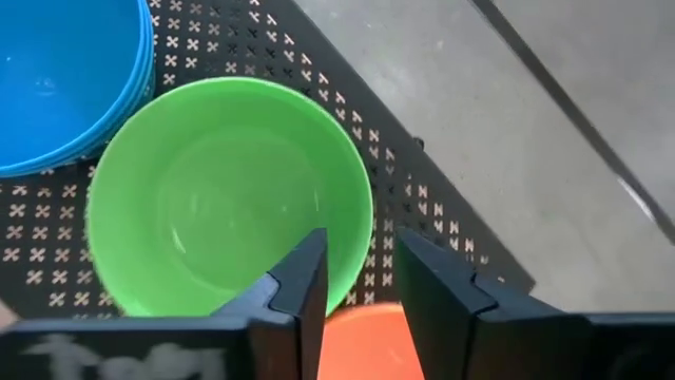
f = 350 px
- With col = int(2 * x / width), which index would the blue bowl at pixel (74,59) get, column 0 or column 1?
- column 0
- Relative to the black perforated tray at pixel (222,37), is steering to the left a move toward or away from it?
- toward
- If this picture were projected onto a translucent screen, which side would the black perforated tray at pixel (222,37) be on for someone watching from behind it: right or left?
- right
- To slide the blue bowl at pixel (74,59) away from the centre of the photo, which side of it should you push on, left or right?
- right
